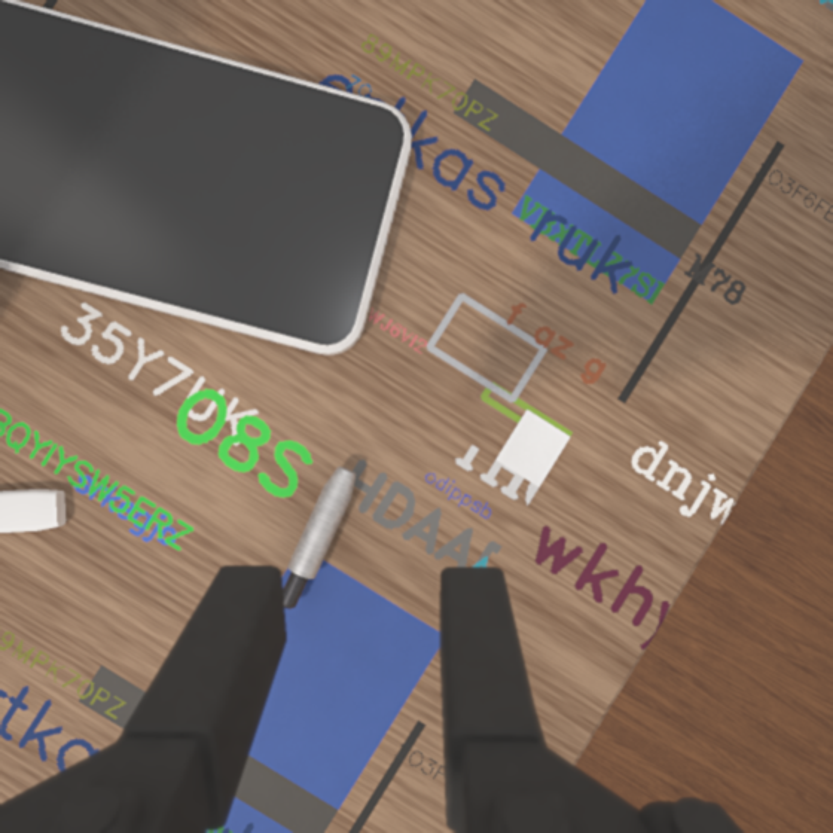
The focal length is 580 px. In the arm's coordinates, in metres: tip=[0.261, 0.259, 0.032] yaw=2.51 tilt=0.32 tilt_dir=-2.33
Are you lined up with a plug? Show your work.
Plug: pixel (319, 533)
Where the gripper would land: (379, 521)
Offset right in the picture ~ -0.017 m
Offset up in the picture ~ -0.001 m
Picture right, in the arm's axes = (cos(yaw), sin(yaw)) = (cos(2.51), sin(2.51)) = (-0.807, 0.590)
Picture up, in the arm's axes = (-sin(yaw), cos(yaw)) = (-0.590, -0.807)
Move = offset right * picture right + offset up * picture up = -0.017 * (-0.807, 0.590) + (-0.001) * (-0.590, -0.807) = (0.014, -0.009) m
Target = tip + move = (0.261, 0.259) + (0.014, -0.009) = (0.275, 0.250) m
Distance to move = sqrt(0.014**2 + (-0.009)**2) = 0.017 m
Lined up (within 0.02 m)? 0.017 < 0.02, so yes
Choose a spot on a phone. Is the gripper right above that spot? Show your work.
Phone: pixel (192, 180)
Where the gripper would land: (379, 521)
Offset right in the picture ~ -0.053 m
Offset up in the picture ~ 0.100 m
Picture right, in the arm's axes = (cos(yaw), sin(yaw)) = (cos(2.51), sin(2.51)) = (-0.807, 0.590)
Picture up, in the arm's axes = (-sin(yaw), cos(yaw)) = (-0.590, -0.807)
Move = offset right * picture right + offset up * picture up = -0.053 * (-0.807, 0.590) + 0.100 * (-0.590, -0.807) = (-0.016, -0.112) m
Target = tip + move = (0.261, 0.259) + (-0.016, -0.112) = (0.245, 0.147) m
Distance to move = sqrt((-0.016)**2 + (-0.112)**2) = 0.113 m
Lined up (within 0.02 m)? 0.113 >= 0.02, so no
